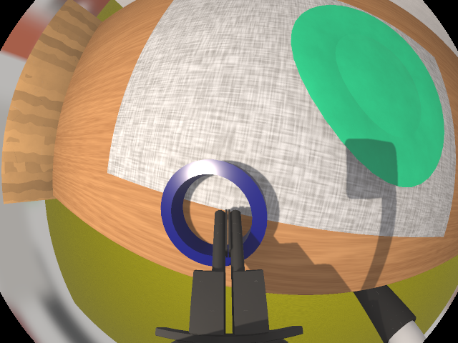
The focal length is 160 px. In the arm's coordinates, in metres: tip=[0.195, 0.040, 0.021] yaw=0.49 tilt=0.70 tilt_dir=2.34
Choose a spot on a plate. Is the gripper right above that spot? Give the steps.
Plate: pixel (369, 93)
Spot straight below the gripper: (231, 211)
Offset right in the picture ≈ 0.163 m
Offset up in the picture ≈ 0.126 m
Picture right, in the arm's axes = (cos(yaw), sin(yaw)) = (cos(0.49), sin(0.49)) = (0.882, 0.471)
Picture up, in the arm's axes = (-sin(yaw), cos(yaw)) = (-0.471, 0.882)
Move = offset right · picture right + offset up · picture up = 0.163 · (0.882, 0.471) + 0.126 · (-0.471, 0.882) = (0.084, 0.188) m
Goal = tip + move = (0.195, 0.040) + (0.084, 0.188) = (0.279, 0.228) m
Distance to move = √(0.084² + 0.188²) = 0.206 m
Lined up (within 0.02 m)? 0.206 ≥ 0.02, so no
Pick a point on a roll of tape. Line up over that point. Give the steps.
Roll of tape: pixel (177, 214)
Spot straight below the gripper: (231, 211)
Offset right in the picture ≈ -0.053 m
Offset up in the picture ≈ -0.004 m
Picture right, in the arm's axes = (cos(yaw), sin(yaw)) = (cos(0.49), sin(0.49)) = (0.882, 0.471)
Picture up, in the arm's axes = (-sin(yaw), cos(yaw)) = (-0.471, 0.882)
Move = offset right · picture right + offset up · picture up = -0.053 · (0.882, 0.471) + (-0.004) · (-0.471, 0.882) = (-0.045, -0.028) m
Goal = tip + move = (0.195, 0.040) + (-0.045, -0.028) = (0.150, 0.012) m
Distance to move = √((-0.045)² + (-0.028)²) = 0.053 m
Lined up already (within 0.02 m)? 0.053 ≥ 0.02, so no
